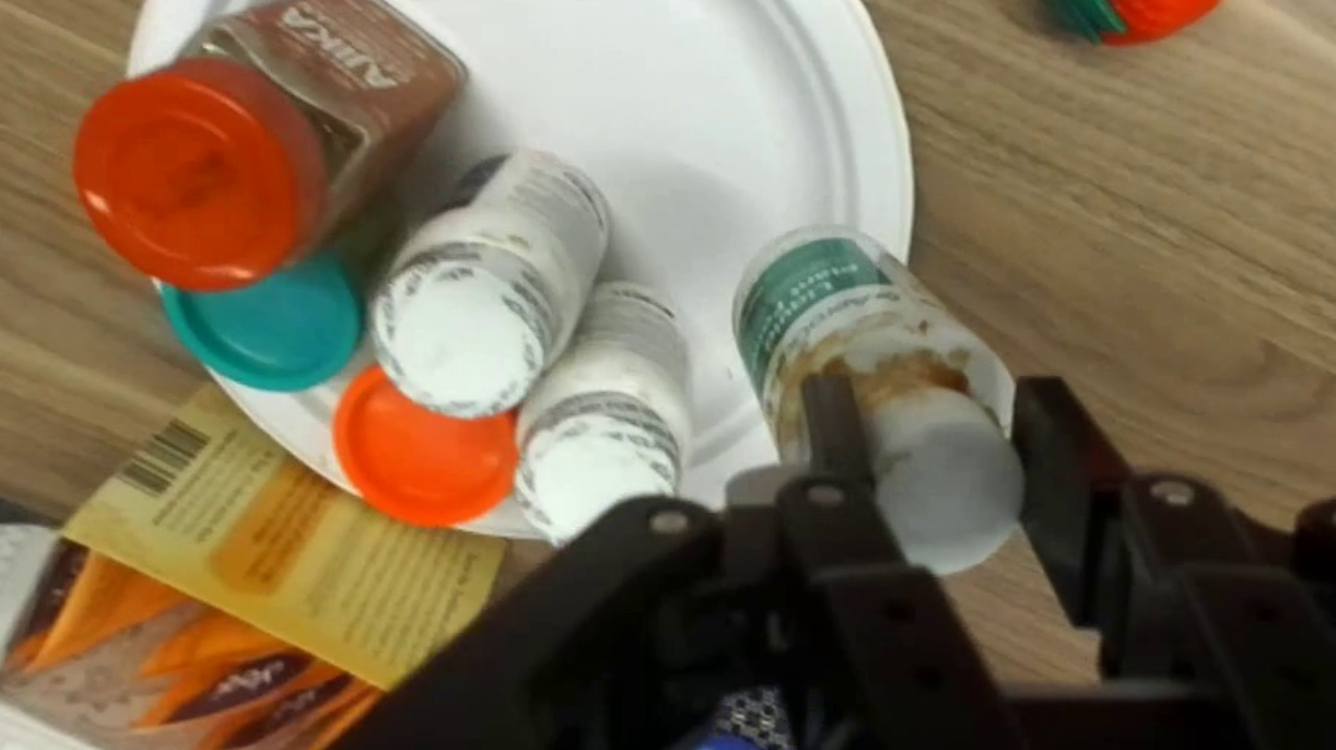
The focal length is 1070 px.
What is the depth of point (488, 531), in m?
0.34
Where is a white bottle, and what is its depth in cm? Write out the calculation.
Pixel: (488, 281)
Edge pixels: (422, 228), (567, 341)
Span in the image = √((567 − 422)² + (341 − 228)²) = 184 px
Physical span ≈ 4.3 cm
Depth = focal length × physical span / span in the image = 1070 × 4.3 / 184 = 25.0 cm
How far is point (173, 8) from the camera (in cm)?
28.2
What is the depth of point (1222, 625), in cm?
9.5
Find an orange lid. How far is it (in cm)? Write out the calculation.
Pixel: (202, 182)
Edge pixels: (90, 217), (316, 135)
Span in the image = √((316 − 90)² + (217 − 135)²) = 240 px
Physical span ≈ 4.5 cm
Depth = focal length × physical span / span in the image = 1070 × 4.5 / 240 = 20.1 cm
